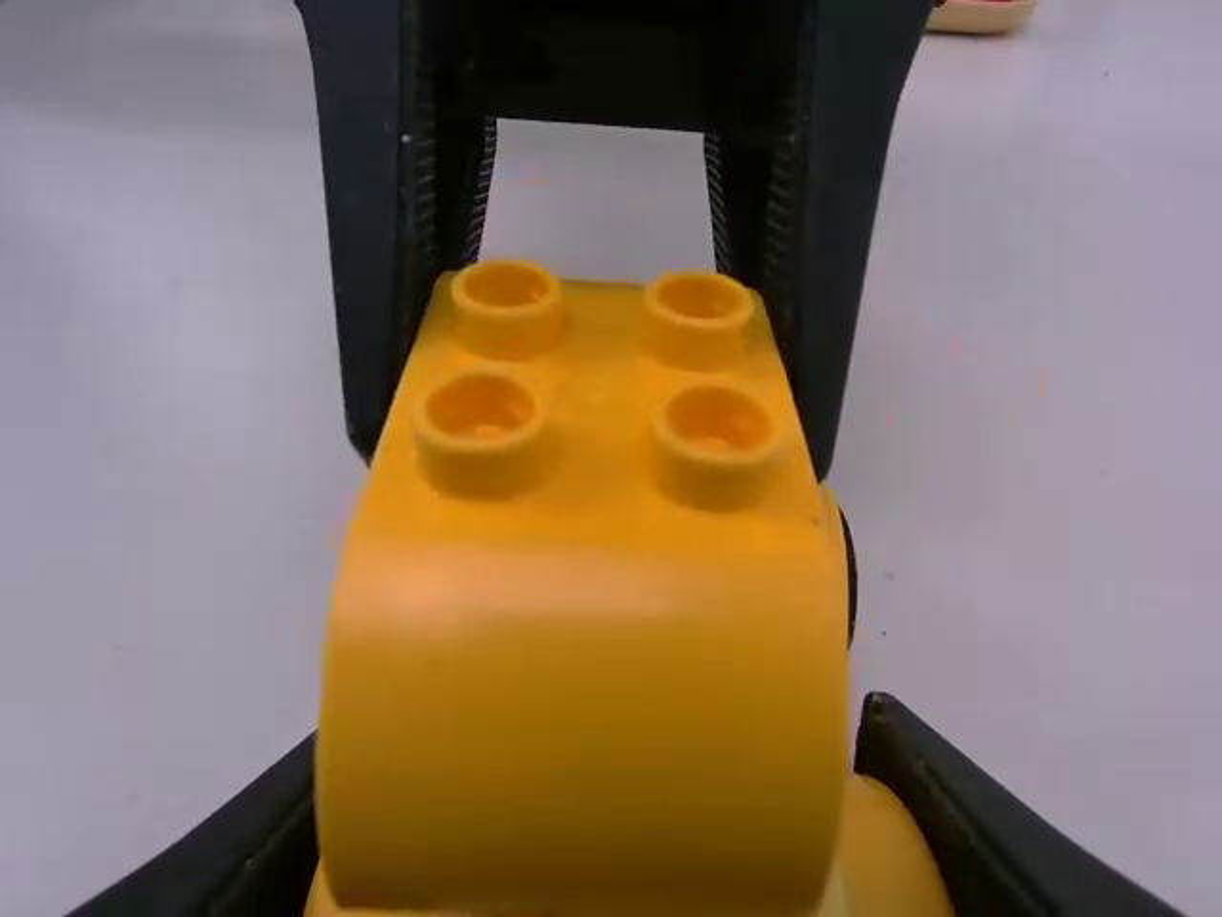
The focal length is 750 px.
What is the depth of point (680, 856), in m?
0.048
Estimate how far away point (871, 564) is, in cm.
12.8
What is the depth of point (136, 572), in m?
0.122
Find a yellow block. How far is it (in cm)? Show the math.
Position in the image: (587, 705)
Edges: (337, 587), (846, 587)
Size in the image = 846 - 337 = 509 px
Real size ≈ 3.4 cm
Depth = focal length × real size / size in the image = 750 × 3.4 / 509 = 5.0 cm
